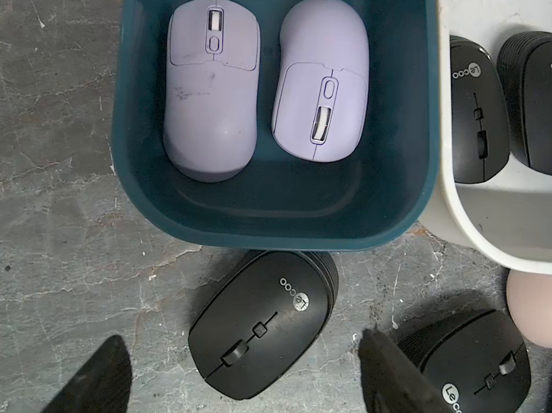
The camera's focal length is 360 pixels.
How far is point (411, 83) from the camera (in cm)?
20.8
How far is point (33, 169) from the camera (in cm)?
22.9
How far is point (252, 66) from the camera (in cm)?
22.0
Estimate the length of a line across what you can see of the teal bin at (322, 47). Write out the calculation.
True size ~ 16.6 cm
Edge pixels: (120, 47), (437, 47)
Size in pixels = 437 - 120 = 317 px
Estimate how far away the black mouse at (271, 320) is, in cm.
19.7
